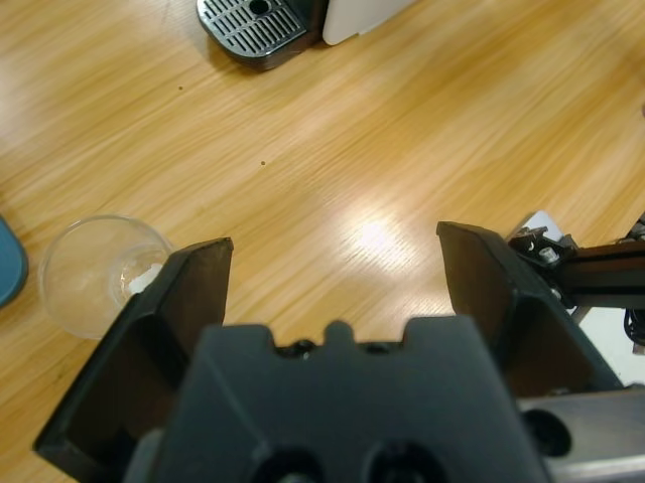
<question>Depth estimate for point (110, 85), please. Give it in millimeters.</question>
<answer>260 millimeters or so.</answer>
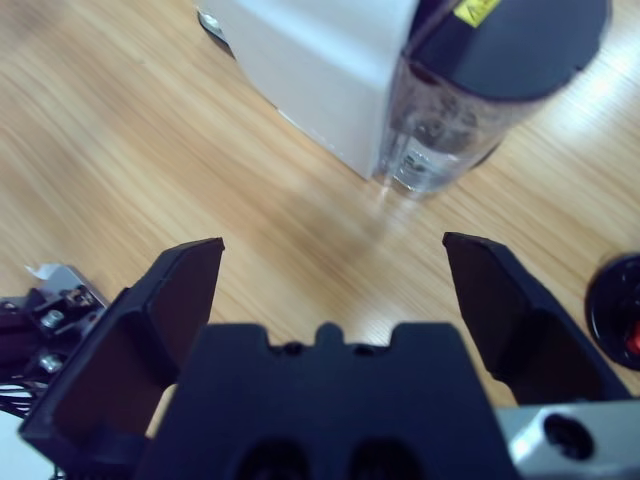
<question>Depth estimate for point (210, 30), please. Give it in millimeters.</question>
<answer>317 millimeters or so.</answer>
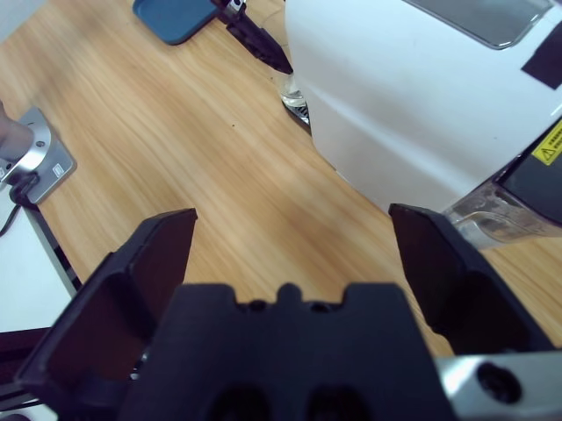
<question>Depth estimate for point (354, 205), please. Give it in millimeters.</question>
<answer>346 millimeters or so.</answer>
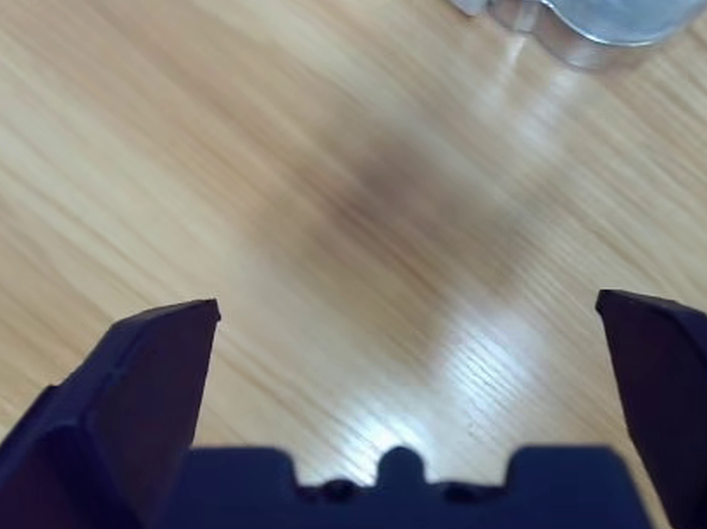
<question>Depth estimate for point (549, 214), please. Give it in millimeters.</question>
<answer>218 millimeters or so.</answer>
